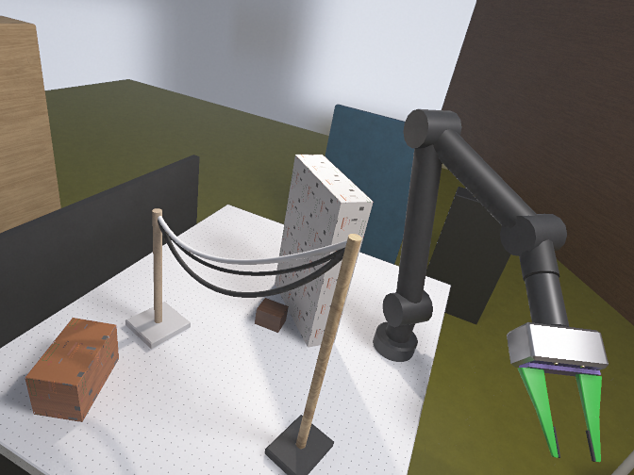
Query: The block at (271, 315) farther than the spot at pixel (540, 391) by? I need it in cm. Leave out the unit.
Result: 24.6
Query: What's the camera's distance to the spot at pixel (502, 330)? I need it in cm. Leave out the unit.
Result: 247.9
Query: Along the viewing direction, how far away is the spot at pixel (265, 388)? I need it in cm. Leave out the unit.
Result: 68.9
